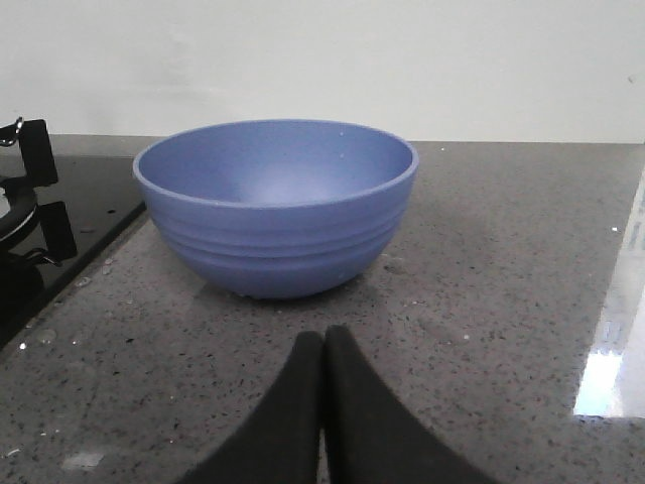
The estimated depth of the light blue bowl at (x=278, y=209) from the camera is 20cm.
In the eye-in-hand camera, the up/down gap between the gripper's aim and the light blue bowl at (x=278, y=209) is 1cm up.
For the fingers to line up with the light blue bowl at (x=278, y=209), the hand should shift 2cm to the left.
